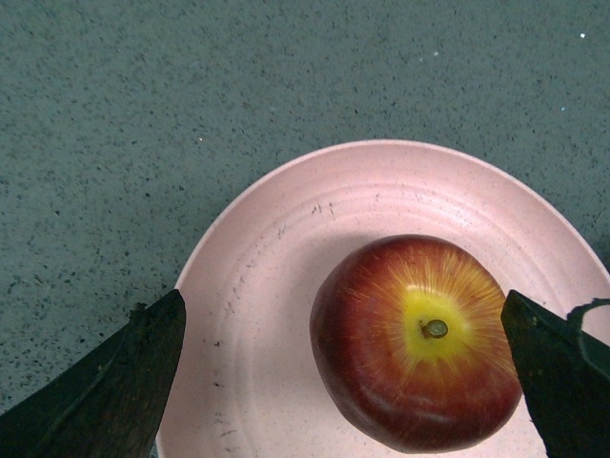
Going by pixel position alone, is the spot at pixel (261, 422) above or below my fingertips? Below.
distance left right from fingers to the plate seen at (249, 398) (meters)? Left by 0.036 meters.
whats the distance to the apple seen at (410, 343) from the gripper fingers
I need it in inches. 1.4 inches.
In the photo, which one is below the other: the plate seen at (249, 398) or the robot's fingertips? The plate seen at (249, 398).
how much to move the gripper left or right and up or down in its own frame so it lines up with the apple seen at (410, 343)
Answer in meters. Right by 0.024 meters and down by 0.024 meters.
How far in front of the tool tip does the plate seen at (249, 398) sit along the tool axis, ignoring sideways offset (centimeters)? 3.4 centimeters.
